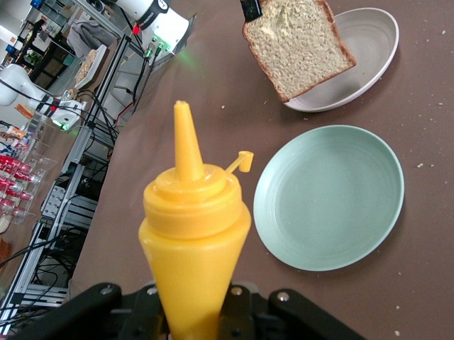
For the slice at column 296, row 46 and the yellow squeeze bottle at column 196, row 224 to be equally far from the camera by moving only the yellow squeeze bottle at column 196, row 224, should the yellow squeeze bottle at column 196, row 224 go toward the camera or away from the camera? Away from the camera
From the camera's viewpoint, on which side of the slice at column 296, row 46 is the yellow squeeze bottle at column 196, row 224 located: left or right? Left
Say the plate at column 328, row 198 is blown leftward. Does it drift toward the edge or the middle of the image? The middle
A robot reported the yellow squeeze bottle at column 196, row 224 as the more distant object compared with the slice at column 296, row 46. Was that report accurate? No
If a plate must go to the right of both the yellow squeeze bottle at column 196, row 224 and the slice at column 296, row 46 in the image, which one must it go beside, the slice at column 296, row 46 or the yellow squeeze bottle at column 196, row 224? The slice
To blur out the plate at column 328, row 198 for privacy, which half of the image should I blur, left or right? Right
